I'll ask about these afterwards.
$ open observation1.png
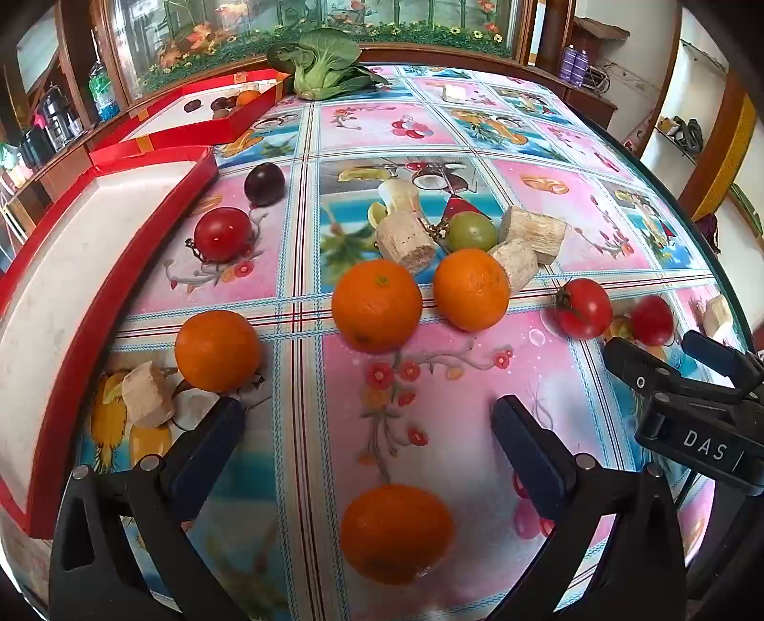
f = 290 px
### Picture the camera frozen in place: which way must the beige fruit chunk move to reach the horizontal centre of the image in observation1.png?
right

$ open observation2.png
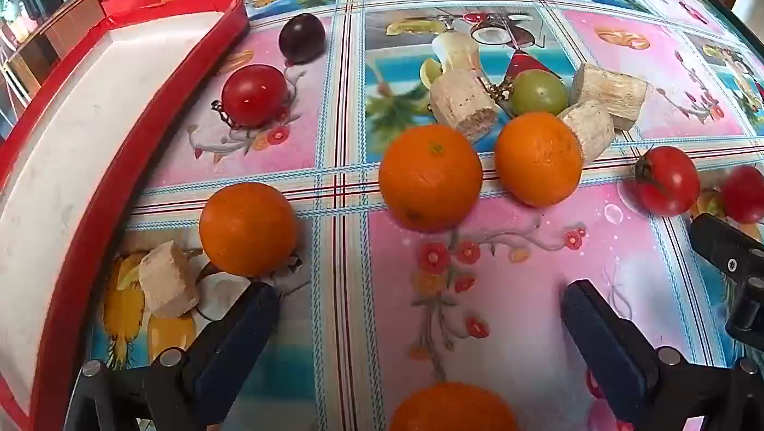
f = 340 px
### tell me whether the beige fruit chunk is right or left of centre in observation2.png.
left

